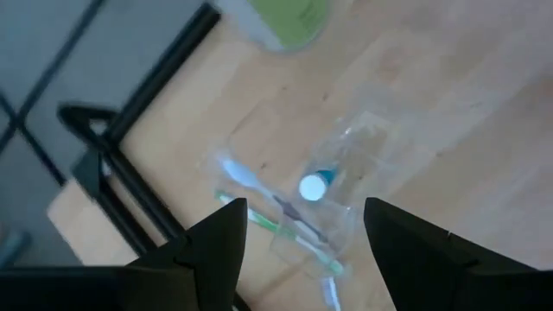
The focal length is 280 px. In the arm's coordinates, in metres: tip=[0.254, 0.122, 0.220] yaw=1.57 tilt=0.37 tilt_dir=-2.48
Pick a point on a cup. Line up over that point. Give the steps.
Cup: pixel (336, 180)
Spot straight below the gripper: (333, 162)
Error right in the image ≈ 0.003 m
Error up in the image ≈ -0.022 m
Image right, in the arm's axes = (cos(yaw), sin(yaw)) = (cos(1.57), sin(1.57)) = (0.001, 1.000)
Image up, in the arm's axes = (-sin(yaw), cos(yaw)) = (-1.000, 0.001)
Move = error right * image right + error up * image up = 0.003 * (0.001, 1.000) + (-0.022) * (-1.000, 0.001) = (0.022, 0.003) m
Target = tip + move = (0.254, 0.122) + (0.022, 0.003) = (0.276, 0.125) m
Length of the move = sqrt(0.022^2 + 0.003^2) = 0.022 m
Lined up to begin with (within 0.02 m)? 0.022 >= 0.02, so no
